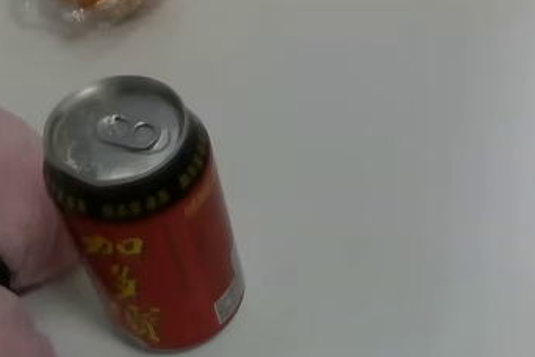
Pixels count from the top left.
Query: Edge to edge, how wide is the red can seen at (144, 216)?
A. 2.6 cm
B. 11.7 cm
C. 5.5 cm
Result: C
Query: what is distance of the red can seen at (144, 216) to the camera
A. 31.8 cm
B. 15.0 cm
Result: A
